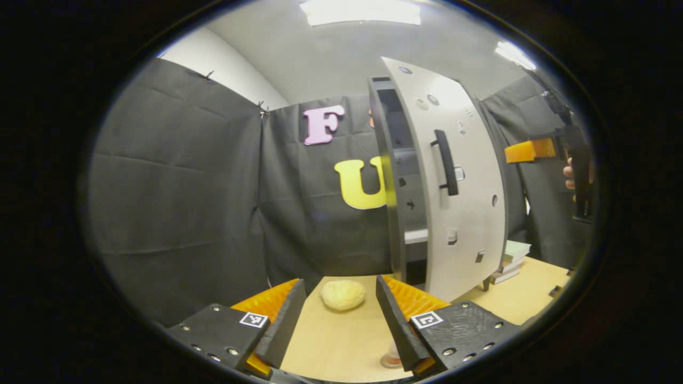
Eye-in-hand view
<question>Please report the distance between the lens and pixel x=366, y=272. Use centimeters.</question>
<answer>Looks like 88.3 cm.</answer>
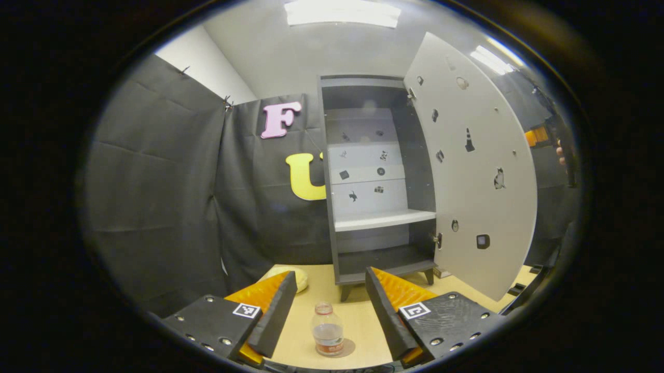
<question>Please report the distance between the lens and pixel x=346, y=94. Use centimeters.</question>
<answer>Looks like 65.3 cm.</answer>
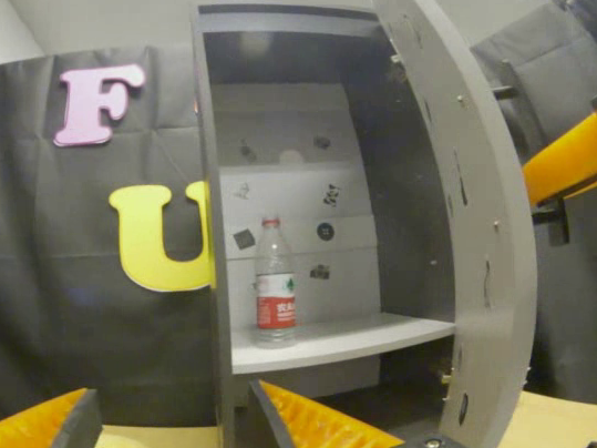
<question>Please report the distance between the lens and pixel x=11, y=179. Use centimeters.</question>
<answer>Looks like 76.1 cm.</answer>
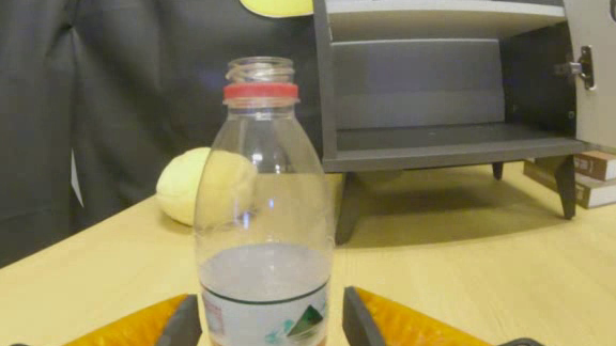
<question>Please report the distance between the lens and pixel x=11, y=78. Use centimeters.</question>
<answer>Looks like 60.4 cm.</answer>
